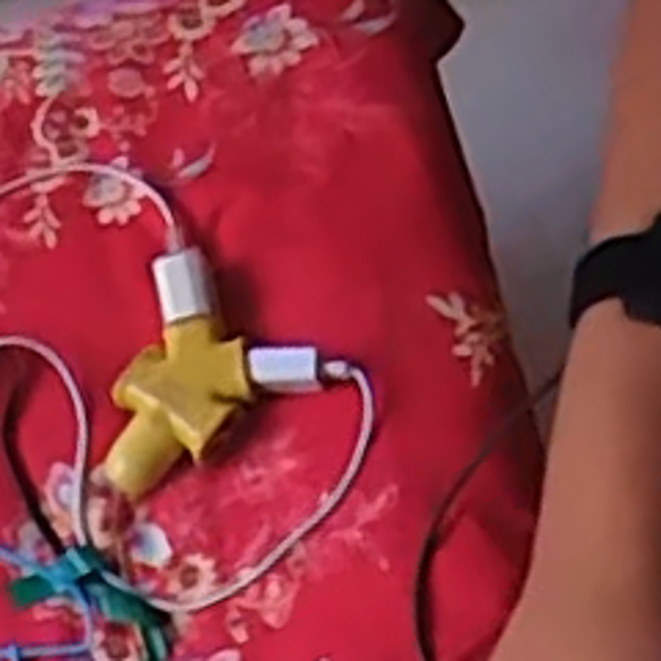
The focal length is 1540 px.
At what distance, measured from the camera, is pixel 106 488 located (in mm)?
920

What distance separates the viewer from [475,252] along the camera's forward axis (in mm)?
967

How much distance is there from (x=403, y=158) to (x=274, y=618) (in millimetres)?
297

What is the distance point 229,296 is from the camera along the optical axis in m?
0.964

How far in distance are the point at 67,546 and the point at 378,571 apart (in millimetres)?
184

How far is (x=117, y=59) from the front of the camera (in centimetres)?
101.6

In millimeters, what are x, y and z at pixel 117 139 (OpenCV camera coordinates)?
(-139, -125, 993)

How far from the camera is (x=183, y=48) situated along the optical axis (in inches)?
40.12

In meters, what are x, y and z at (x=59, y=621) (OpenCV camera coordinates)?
(-0.154, 0.164, 0.886)

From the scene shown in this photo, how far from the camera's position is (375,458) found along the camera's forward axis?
904 mm

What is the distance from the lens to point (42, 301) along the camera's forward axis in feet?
3.166

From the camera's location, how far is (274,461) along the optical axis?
0.913 m

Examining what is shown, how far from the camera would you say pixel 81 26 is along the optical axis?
103.1cm

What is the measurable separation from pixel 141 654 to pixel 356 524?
0.140m

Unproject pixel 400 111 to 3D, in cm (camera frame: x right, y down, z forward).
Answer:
(4.5, -14.1, 98.6)

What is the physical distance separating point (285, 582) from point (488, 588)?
11.3 centimetres
